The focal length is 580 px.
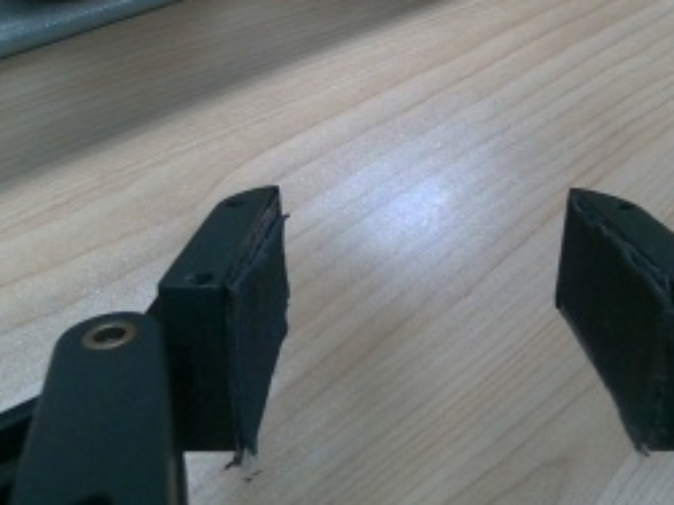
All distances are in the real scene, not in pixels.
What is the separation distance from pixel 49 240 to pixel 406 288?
10.1 cm

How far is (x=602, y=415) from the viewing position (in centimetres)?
16.9

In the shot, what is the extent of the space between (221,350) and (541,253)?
14.0cm

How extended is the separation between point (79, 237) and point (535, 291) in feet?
0.452

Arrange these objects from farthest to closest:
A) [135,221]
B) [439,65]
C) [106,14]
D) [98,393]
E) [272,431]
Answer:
[439,65] → [106,14] → [135,221] → [272,431] → [98,393]

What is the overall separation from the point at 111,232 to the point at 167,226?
1.5 centimetres

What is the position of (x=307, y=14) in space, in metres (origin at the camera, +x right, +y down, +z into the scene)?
(-0.011, -0.091, 0.223)

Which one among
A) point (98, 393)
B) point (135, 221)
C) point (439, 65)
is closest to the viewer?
point (98, 393)

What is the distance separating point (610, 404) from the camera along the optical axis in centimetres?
17.1

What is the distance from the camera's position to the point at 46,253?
0.164 metres

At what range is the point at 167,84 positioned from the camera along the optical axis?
197 millimetres

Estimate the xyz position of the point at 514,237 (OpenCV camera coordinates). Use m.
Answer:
(0.060, -0.005, 0.193)

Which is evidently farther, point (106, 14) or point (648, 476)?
point (106, 14)

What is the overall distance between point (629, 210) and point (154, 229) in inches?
5.03

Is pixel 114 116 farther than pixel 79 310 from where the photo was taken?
Yes

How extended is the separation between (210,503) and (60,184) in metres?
0.099

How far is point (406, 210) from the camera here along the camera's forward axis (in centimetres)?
19.1

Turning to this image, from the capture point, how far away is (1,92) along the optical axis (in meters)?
0.184

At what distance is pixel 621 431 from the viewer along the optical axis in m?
0.168

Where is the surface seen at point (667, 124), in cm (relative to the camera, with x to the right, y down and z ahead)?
(13.9, -5.4, 23.3)

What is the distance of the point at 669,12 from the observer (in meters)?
0.271

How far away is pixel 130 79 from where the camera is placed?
195 millimetres

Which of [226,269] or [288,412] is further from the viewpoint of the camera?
[288,412]
